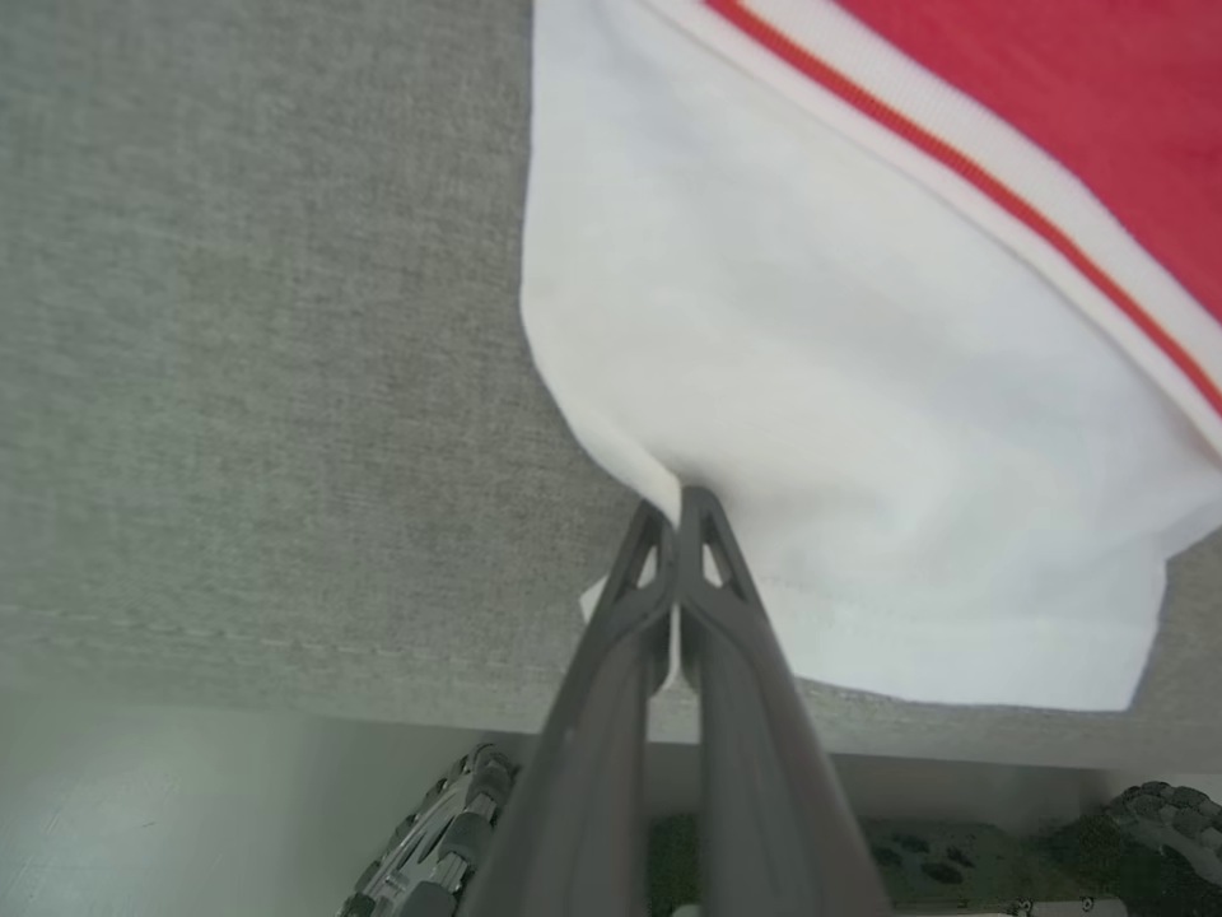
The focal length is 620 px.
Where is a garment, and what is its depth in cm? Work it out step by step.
Position in the image: (850, 339)
Endpoints: (667, 511), (1046, 152)
Size in pixels = sqrt((1046 - 667)^2 + (511 - 152)^2) = 522 px
Actual size: about 8.2 cm
Distance = focal length * actual size / size in pixels = 620 * 8.2 / 522 = 9.7 cm
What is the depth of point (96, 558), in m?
0.10
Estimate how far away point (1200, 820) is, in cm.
42.7
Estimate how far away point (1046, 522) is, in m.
0.11
